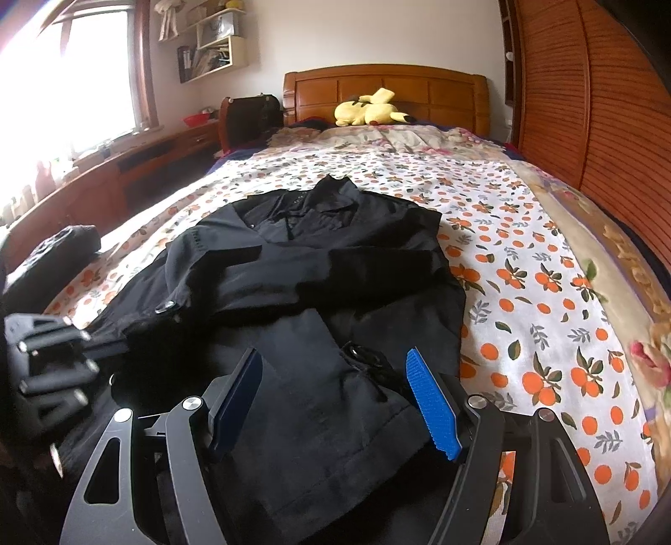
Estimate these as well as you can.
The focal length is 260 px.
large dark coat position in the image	<319, 273>
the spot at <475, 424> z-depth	6.1 cm
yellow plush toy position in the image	<369, 111>
